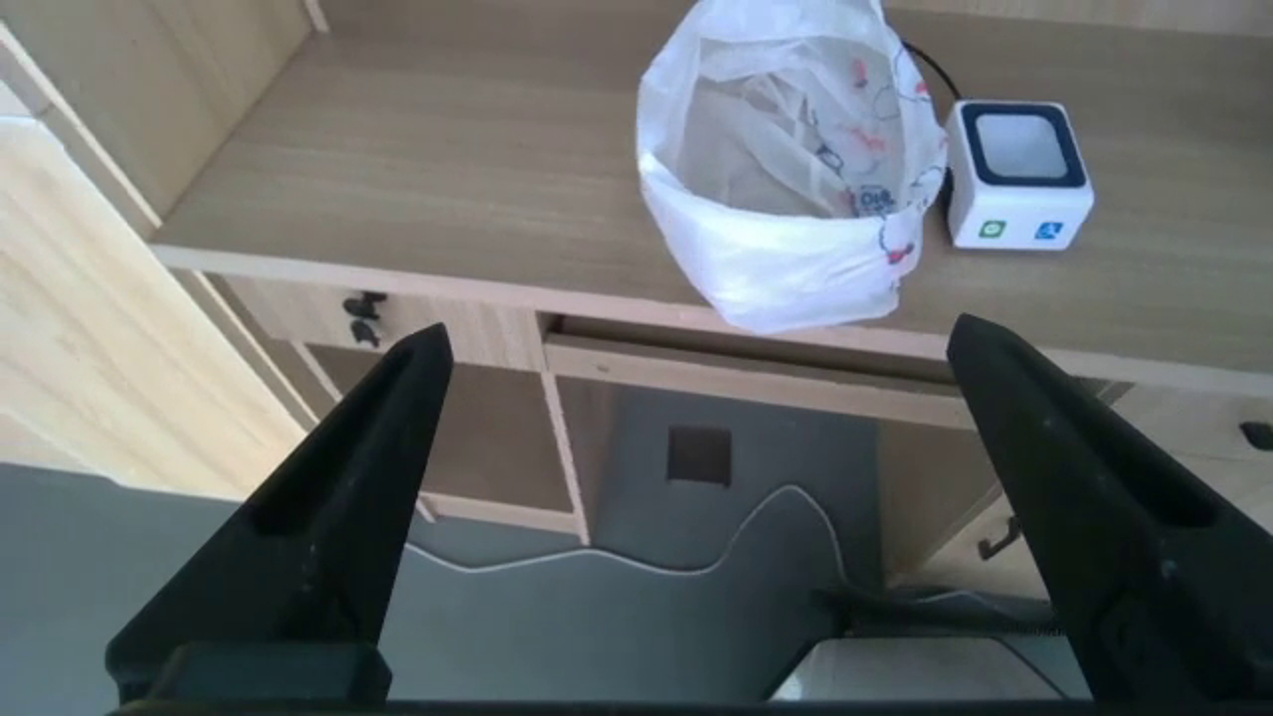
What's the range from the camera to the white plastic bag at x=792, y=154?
22.9 in
